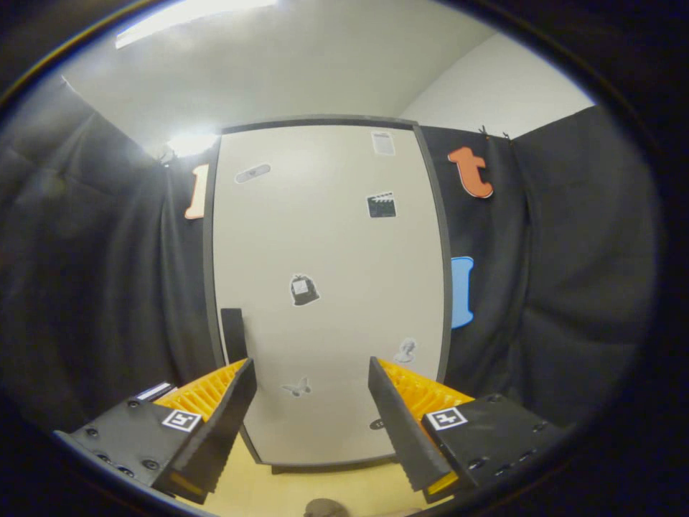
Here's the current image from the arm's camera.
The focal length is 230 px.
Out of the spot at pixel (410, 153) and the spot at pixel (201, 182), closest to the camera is the spot at pixel (410, 153).
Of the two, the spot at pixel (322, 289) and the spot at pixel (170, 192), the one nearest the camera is the spot at pixel (322, 289).
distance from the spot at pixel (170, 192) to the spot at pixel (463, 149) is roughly 1.330 m
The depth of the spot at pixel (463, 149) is 0.810 m.
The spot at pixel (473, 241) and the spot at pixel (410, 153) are 0.592 m apart.
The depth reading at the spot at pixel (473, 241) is 0.802 m.
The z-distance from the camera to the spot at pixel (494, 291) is 0.787 m.
